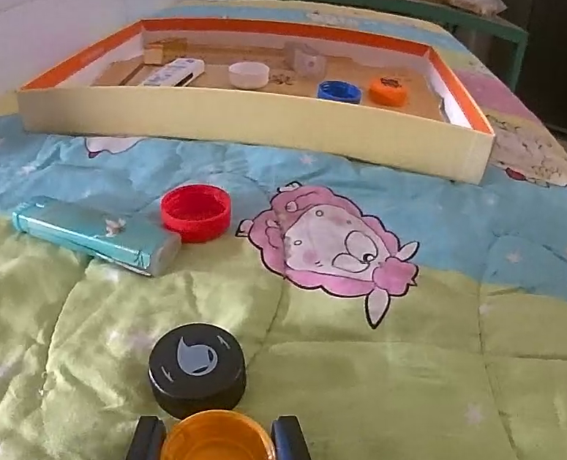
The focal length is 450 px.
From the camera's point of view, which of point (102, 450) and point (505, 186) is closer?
point (102, 450)

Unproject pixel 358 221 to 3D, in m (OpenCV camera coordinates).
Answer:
(0.035, -0.004, 0.211)

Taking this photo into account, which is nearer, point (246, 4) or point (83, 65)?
point (83, 65)

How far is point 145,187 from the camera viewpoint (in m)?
0.223

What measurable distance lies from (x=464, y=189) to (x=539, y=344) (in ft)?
0.369

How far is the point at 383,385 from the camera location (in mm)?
139

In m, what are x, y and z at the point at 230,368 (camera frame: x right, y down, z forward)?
(-0.015, 0.040, 0.126)

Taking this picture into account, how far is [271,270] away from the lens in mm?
178

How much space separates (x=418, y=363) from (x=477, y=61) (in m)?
0.552

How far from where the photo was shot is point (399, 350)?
152 millimetres

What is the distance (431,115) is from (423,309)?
21.0 centimetres

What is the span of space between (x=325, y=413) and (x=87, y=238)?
11.7 centimetres

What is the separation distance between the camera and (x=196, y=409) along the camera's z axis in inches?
4.73

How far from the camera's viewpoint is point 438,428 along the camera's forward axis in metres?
0.127

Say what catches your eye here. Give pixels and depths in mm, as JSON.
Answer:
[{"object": "quilt-covered counter", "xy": [486, 398], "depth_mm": 138}]

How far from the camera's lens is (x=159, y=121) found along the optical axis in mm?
259

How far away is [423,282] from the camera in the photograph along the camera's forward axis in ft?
0.593

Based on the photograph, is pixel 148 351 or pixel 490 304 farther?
pixel 490 304
